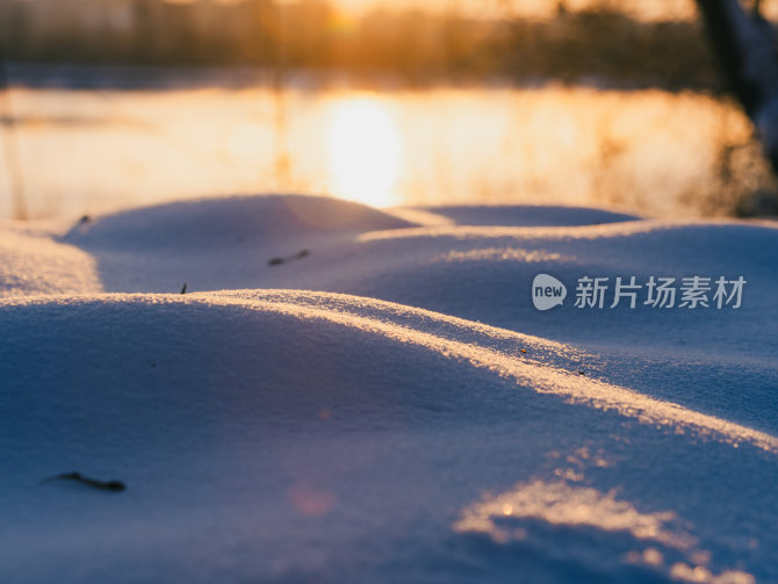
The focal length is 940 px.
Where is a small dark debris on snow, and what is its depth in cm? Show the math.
Position in the image: (88, 482)
Endpoints: (42, 481), (124, 488)
Size in the image = √((124 - 42)² + (488 - 481)²) = 82 px
Real size ≈ 4.5 cm
Depth = focal length · real size / size in the image = 940 · 4.5 / 82 = 51.6 cm
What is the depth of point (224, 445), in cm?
53.0
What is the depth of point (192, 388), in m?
0.552
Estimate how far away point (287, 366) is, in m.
0.565
